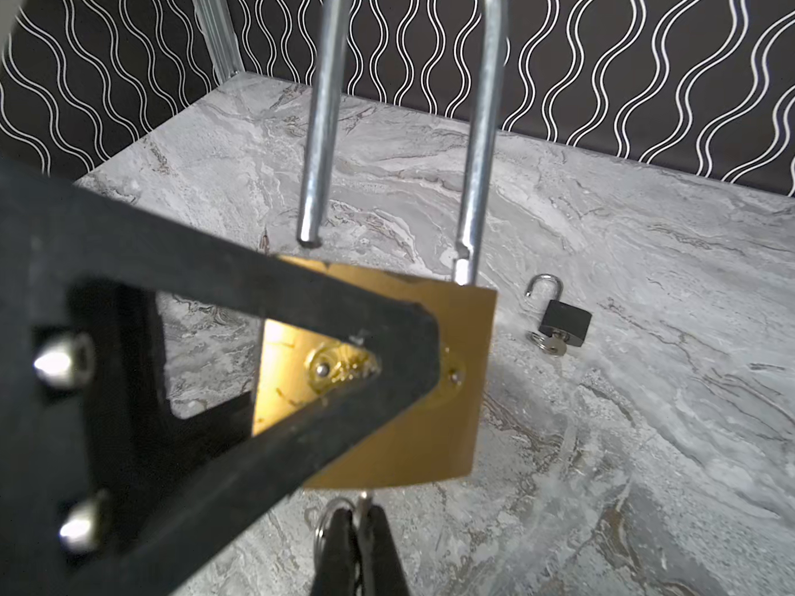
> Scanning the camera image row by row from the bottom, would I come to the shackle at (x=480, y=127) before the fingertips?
No.
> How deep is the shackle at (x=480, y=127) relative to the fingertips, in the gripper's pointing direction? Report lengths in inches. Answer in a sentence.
Counting only the direction the gripper points, the shackle at (x=480, y=127) is ahead of the jaw tips by 1.2 inches.
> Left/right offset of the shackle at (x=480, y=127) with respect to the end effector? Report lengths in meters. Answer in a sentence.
Compared with the fingertips, the shackle at (x=480, y=127) sits off to the side by 0.029 meters to the right.
